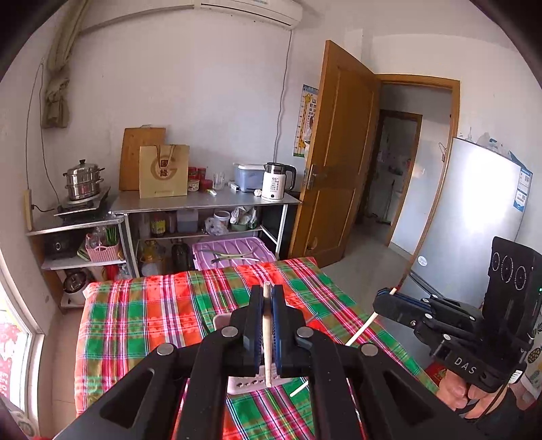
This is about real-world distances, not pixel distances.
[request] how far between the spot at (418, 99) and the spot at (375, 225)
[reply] 238.2 cm
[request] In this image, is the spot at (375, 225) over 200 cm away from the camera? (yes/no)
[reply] yes
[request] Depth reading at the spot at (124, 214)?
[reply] 91.0 cm
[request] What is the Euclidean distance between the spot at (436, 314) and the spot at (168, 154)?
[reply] 129.2 cm
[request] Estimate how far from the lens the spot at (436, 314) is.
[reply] 12.6 cm
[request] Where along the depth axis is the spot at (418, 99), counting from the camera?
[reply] 180.7 cm
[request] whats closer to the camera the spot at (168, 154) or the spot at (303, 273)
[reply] the spot at (303, 273)
